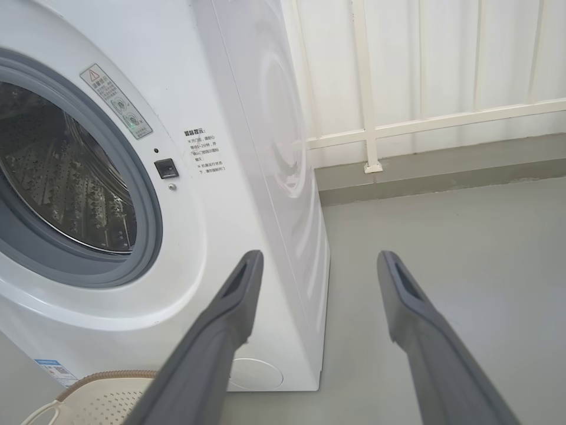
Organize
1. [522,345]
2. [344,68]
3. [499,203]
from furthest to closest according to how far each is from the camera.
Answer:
[344,68] → [499,203] → [522,345]

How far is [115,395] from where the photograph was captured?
54.0 cm

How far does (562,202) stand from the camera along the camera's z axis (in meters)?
0.743

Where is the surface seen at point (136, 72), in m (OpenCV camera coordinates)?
(-0.135, -0.130, 0.275)

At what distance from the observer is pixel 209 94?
0.272 meters

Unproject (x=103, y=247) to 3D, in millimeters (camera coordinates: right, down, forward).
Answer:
(-315, 62, 536)

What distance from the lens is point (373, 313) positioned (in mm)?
624

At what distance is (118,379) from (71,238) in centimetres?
26.4

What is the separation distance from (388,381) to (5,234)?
0.686 m

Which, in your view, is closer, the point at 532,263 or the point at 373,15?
the point at 532,263

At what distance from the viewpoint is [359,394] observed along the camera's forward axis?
1.618 ft

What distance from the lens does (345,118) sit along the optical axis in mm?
1018

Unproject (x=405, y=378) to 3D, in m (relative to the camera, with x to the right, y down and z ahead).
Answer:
(0.218, 0.297, 0.490)

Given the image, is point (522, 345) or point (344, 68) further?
point (344, 68)

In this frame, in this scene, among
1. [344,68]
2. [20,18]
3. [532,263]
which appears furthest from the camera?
[344,68]

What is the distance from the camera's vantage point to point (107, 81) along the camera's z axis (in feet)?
1.000

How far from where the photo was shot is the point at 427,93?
0.940 meters

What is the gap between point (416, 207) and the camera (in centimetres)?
91.2

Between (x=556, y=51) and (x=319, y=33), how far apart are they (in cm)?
77.0

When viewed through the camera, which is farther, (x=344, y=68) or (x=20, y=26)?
(x=344, y=68)

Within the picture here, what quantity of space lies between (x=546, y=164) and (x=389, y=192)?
509mm

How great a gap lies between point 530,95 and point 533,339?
0.844 metres

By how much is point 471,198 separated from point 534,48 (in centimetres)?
52.3
